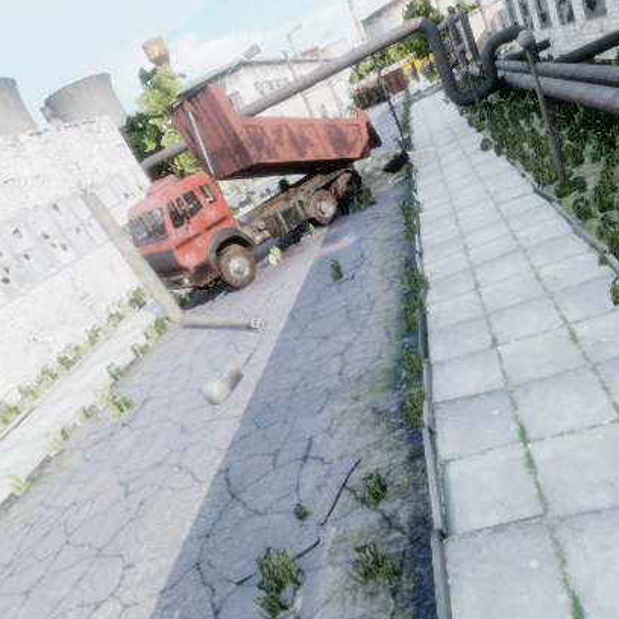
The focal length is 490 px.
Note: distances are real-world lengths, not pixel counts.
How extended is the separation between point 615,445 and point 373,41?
22905 millimetres

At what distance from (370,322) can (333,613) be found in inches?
223

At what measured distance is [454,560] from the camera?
4419 mm

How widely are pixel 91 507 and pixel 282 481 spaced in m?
3.84

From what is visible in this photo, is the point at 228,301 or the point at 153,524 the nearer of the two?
the point at 153,524

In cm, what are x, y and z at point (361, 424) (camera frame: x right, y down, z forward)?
(75, 161, 683)

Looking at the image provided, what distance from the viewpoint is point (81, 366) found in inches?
657

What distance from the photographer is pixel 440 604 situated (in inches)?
157

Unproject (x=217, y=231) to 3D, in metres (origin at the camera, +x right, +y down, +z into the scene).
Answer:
(-2.78, -2.42, 15.10)

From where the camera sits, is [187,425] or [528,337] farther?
[187,425]

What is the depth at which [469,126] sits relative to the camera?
22.3 m

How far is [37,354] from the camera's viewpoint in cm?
1763

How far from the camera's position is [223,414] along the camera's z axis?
29.5 feet

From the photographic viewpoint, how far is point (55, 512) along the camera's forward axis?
880cm

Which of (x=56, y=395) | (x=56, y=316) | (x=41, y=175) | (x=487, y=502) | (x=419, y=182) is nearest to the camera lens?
(x=487, y=502)

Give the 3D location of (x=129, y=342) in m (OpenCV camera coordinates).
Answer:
(-5.84, 1.05, 16.29)

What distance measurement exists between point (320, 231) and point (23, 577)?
525 inches

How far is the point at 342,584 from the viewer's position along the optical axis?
4778 millimetres

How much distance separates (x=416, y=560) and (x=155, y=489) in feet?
15.7

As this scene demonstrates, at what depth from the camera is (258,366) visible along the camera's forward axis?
10.1 meters

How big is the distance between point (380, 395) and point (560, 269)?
3772 millimetres

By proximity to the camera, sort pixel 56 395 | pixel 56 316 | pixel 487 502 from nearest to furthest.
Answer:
pixel 487 502 < pixel 56 395 < pixel 56 316
